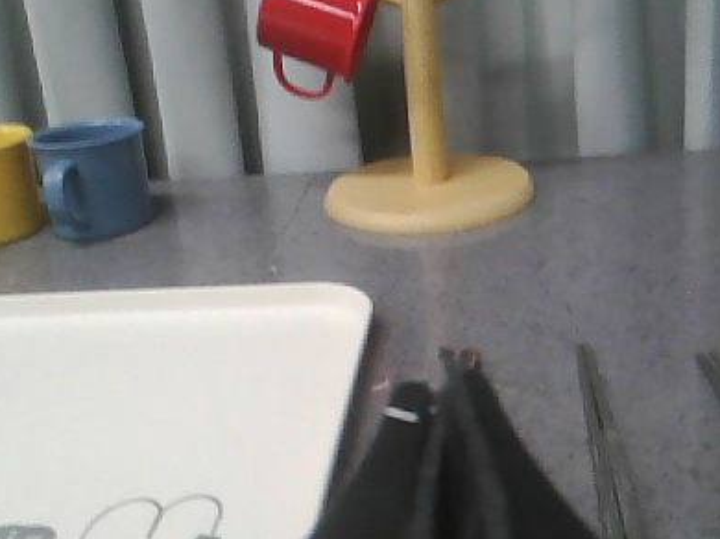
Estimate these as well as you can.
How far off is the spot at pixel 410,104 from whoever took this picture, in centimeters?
62.3 centimeters
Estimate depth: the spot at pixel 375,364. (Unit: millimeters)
427 millimeters
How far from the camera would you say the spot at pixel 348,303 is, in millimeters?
470 millimeters
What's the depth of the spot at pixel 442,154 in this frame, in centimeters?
63.4 centimeters
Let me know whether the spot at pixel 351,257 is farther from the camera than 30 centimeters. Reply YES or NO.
YES
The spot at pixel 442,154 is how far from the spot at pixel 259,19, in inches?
6.1 inches
